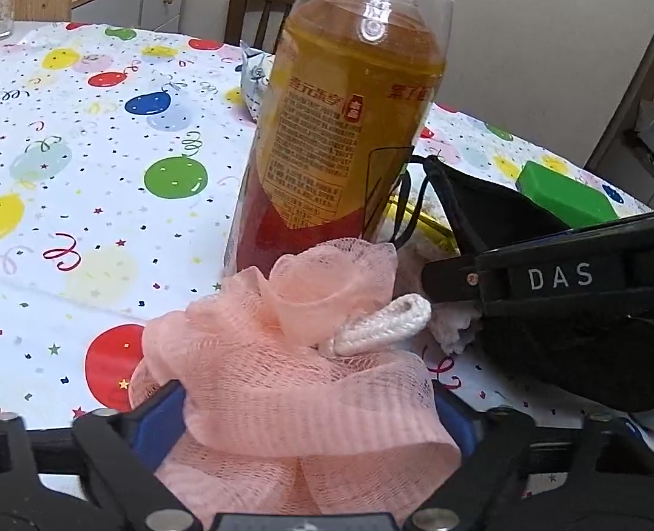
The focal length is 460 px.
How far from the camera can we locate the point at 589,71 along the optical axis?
1032mm

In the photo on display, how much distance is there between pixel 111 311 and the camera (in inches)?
7.61

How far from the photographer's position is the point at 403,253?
22.7cm

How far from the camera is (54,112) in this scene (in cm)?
30.2

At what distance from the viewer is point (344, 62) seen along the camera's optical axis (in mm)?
137

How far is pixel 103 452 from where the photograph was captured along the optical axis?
0.071m

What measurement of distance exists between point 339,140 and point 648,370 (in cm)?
20.9

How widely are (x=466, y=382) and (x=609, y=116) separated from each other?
128.4cm

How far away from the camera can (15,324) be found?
0.171 meters

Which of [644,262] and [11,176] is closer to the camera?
[644,262]

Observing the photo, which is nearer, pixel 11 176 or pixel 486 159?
pixel 11 176

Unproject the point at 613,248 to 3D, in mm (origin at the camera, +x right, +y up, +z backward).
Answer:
(68, 5, -93)

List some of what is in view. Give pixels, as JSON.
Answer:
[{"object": "pink mesh bath pouf", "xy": [303, 391]}]

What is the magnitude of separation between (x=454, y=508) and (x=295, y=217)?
0.134m

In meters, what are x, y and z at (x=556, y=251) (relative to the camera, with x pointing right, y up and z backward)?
(0.060, 0.004, -0.108)

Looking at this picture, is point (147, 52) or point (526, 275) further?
point (147, 52)

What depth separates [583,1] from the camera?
901mm

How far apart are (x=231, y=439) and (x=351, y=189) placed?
0.097 m
